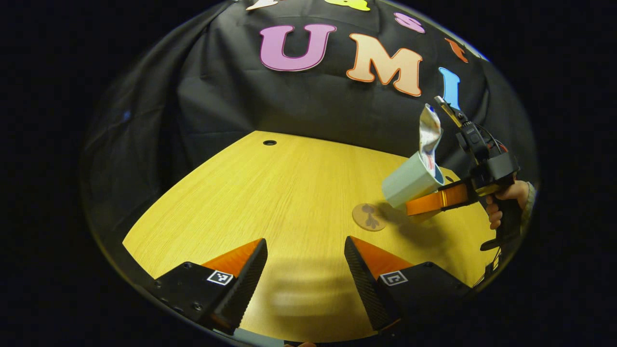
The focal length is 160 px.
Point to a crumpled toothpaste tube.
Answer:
(430, 130)

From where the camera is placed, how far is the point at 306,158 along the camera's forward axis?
1.622 feet

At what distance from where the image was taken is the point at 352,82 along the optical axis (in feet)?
1.568

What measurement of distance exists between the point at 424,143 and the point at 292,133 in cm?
54.1

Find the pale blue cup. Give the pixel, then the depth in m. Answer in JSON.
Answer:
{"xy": [409, 183], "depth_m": 0.213}

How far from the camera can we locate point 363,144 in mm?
639

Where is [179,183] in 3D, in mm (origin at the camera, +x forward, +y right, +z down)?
(300, -339, 22)

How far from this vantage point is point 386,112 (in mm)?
531

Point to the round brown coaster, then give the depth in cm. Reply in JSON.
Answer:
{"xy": [368, 217], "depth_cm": 30.0}

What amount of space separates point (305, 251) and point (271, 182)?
0.204m

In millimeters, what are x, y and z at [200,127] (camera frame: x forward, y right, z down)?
(587, -530, -271)

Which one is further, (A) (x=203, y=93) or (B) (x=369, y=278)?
(A) (x=203, y=93)

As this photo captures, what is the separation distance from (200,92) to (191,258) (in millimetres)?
766

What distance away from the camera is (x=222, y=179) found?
1.136 ft

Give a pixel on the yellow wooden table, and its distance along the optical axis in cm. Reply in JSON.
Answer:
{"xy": [270, 193], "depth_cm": 33.2}

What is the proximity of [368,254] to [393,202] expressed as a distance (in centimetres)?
17.4

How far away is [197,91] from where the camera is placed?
0.489 meters

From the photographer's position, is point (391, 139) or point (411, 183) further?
point (391, 139)

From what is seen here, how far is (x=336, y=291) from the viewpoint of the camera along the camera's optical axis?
0.159 meters

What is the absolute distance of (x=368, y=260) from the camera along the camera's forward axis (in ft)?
0.313
